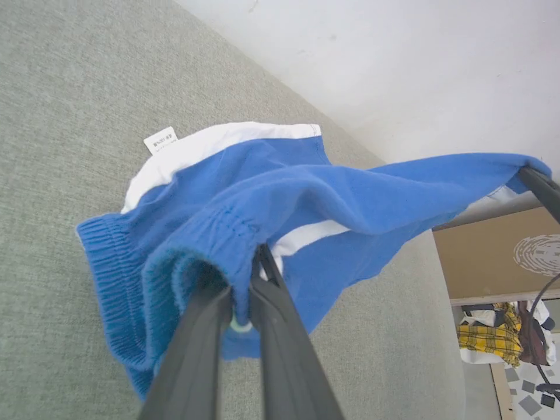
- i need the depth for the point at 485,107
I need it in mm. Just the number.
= 604
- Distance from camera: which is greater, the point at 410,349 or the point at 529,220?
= point at 529,220
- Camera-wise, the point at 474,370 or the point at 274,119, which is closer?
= point at 274,119
